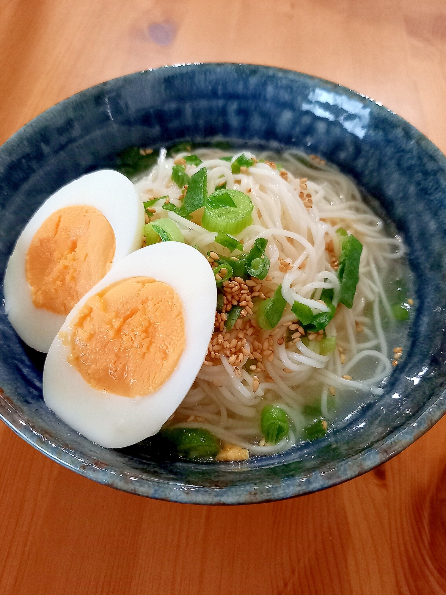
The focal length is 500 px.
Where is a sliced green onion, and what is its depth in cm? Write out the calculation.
Position in the image: (348, 267)
Opposite edges: (347, 307), (349, 235)
Size in pixels = sqrt((349 - 347)^2 + (307 - 235)^2) = 72 px
Physical size: about 2.2 cm
Distance = focal length * physical size / size in pixels = 500 * 2.2 / 72 = 15.3 cm
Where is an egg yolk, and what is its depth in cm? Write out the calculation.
Position in the image: (129, 337)
Opposite edges: (88, 382), (172, 288)
Size in pixels = sqrt((172 - 88)^2 + (382 - 288)^2) = 126 px
Physical size: about 3.0 cm
Distance = focal length * physical size / size in pixels = 500 * 3.0 / 126 = 11.9 cm
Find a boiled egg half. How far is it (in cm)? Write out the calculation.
Position in the image: (132, 345)
Opposite edges: (77, 430), (195, 248)
Size in pixels = sqrt((195 - 77)^2 + (430 - 248)^2) = 217 px
Physical size: about 5.2 cm
Distance = focal length * physical size / size in pixels = 500 * 5.2 / 217 = 12.0 cm
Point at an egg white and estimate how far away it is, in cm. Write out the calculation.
Position in the image: (161, 402)
Opposite edges: (82, 434), (200, 254)
Size in pixels = sqrt((200 - 82)^2 + (434 - 254)^2) = 215 px
Physical size: about 5.2 cm
Distance = focal length * physical size / size in pixels = 500 * 5.2 / 215 = 12.1 cm
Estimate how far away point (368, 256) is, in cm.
16.6
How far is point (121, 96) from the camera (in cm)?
16.0
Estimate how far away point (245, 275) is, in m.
0.136
